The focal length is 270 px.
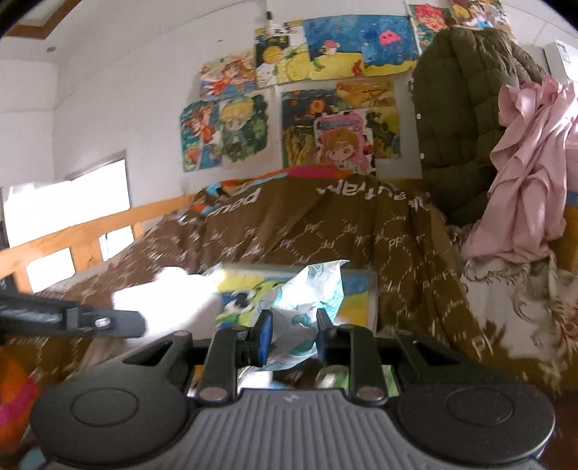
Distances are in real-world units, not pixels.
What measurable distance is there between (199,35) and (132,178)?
969 mm

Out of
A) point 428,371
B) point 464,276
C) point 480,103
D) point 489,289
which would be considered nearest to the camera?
point 428,371

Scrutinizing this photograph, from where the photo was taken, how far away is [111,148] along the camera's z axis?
1420mm

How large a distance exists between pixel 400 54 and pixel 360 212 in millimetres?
858

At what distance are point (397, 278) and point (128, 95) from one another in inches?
72.40

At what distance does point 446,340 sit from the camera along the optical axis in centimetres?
27.2

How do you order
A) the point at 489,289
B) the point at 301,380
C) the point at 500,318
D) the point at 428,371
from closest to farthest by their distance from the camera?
1. the point at 428,371
2. the point at 301,380
3. the point at 500,318
4. the point at 489,289

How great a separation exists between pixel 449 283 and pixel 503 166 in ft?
0.888

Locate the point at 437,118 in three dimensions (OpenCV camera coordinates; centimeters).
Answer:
(44.4, -40.8, 66.2)

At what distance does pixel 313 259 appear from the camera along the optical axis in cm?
60.2

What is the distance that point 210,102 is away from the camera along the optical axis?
1.171 meters

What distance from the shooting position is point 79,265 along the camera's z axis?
1.845 ft

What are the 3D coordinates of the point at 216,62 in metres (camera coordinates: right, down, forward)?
(-0.395, -0.980, 1.095)

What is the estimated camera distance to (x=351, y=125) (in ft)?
3.431

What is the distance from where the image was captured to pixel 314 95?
41.32 inches

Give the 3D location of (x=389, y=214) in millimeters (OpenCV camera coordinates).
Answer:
(226, -86, 597)

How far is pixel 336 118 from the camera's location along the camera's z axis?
1054 mm

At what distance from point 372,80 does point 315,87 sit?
26.2cm

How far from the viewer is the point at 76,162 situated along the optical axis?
5.115ft

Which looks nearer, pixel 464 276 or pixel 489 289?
pixel 489 289

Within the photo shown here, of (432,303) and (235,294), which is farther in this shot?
(235,294)

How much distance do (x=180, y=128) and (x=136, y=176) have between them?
449 mm
